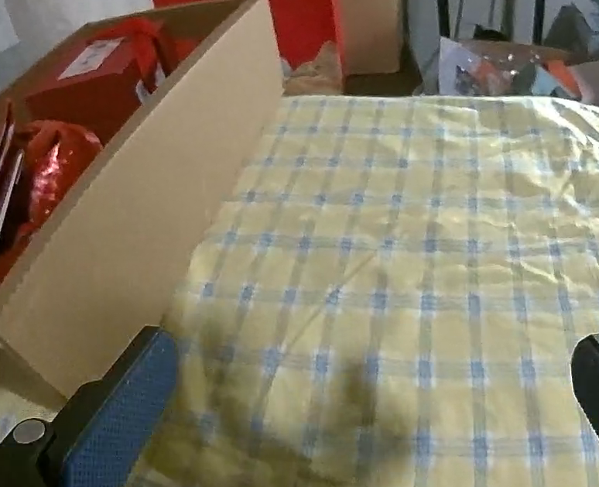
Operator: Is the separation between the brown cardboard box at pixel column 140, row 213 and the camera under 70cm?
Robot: yes
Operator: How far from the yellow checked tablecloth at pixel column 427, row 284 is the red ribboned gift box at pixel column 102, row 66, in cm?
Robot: approx. 33.2cm
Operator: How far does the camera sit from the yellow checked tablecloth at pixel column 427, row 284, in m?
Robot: approx. 0.294m
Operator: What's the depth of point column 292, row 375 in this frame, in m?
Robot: approx. 0.266m
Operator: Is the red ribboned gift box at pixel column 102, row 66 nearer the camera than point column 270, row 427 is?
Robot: no
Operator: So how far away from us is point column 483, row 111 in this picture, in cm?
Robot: approx. 41.5cm
